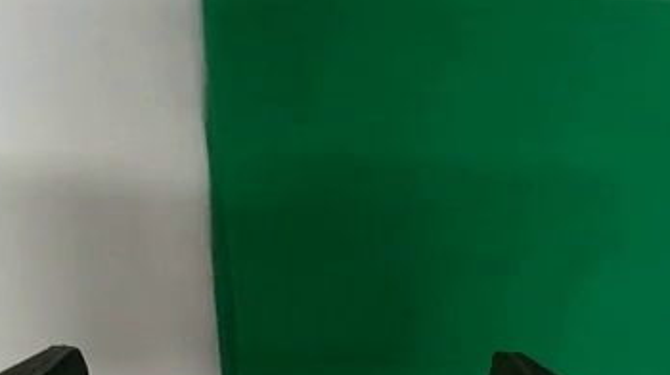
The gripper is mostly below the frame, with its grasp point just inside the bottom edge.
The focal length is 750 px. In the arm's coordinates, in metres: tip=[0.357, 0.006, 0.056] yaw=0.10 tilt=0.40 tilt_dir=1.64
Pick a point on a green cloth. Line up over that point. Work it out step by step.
Green cloth: at (661, 194)
Going straight down, the gripper lands at: (287, 265)
Offset right in the image ~ 0.089 m
Offset up in the image ~ 0.020 m
Image right, in the arm's axes = (cos(yaw), sin(yaw)) = (cos(0.10), sin(0.10)) = (0.995, 0.100)
Image up, in the arm's axes = (-sin(yaw), cos(yaw)) = (-0.100, 0.995)
Move = offset right * image right + offset up * image up = 0.089 * (0.995, 0.100) + 0.020 * (-0.100, 0.995) = (0.087, 0.029) m
Goal = tip + move = (0.357, 0.006) + (0.087, 0.029) = (0.444, 0.035) m
Distance to move = sqrt(0.087**2 + 0.029**2) = 0.092 m
Lined up already (within 0.02 m)? 0.092 >= 0.02, so no
